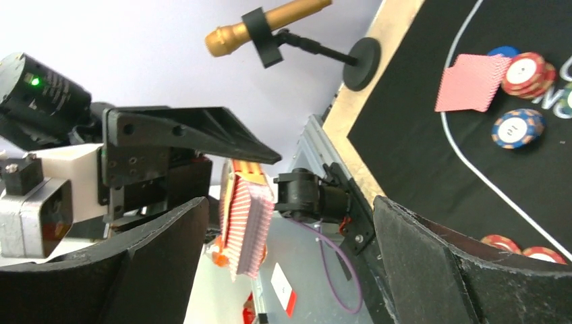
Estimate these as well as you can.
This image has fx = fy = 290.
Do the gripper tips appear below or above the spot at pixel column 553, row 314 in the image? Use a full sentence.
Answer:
In the image, the gripper tips are above the spot at pixel column 553, row 314.
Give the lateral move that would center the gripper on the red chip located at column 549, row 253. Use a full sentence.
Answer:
The side-to-side move that centers the gripper on the red chip located at column 549, row 253 is 9.8 in right.
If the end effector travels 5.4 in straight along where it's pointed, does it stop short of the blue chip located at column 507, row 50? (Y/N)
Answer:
Y
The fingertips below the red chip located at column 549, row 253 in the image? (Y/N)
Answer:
N.
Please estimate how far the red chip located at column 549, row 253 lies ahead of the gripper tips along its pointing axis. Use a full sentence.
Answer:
Looking down the gripper's axis, the fingertips are behind the red chip located at column 549, row 253 by 1.8 in.
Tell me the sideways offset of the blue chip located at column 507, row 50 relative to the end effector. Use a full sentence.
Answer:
The horizontal offset in the image from the tool tip to the blue chip located at column 507, row 50 is 10.1 in right.
